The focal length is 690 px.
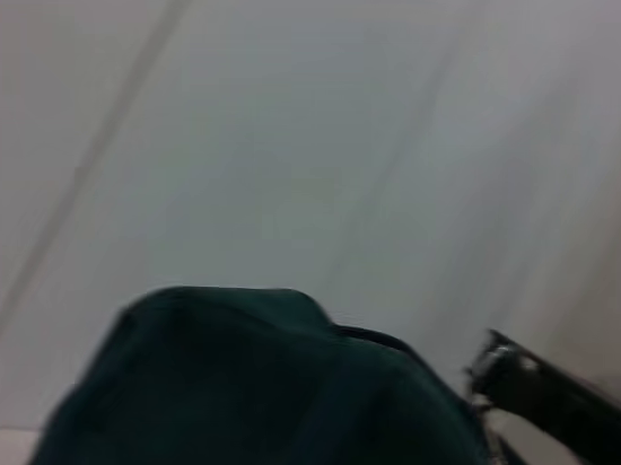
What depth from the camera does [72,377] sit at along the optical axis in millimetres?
551

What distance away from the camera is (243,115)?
578mm

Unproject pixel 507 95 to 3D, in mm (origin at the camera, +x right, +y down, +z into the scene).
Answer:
(267, -187, 950)

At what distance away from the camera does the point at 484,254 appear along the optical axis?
1.131m

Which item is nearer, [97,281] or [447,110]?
[97,281]

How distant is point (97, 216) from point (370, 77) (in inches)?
12.75

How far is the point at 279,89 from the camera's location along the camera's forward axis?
60.0 cm

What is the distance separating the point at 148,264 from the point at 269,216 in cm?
14.0

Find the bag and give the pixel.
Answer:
(259, 402)

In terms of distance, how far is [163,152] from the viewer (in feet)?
1.733

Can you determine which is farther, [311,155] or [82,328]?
[311,155]

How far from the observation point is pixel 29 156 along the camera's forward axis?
0.445 m

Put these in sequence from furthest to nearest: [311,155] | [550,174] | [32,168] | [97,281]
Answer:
[550,174], [311,155], [97,281], [32,168]

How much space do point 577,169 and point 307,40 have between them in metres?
0.862

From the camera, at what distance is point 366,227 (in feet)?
2.651

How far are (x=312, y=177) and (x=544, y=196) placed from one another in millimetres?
687

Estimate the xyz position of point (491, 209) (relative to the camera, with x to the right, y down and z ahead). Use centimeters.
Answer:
(27.9, -3.6, 107.6)

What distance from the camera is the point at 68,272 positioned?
0.504 m
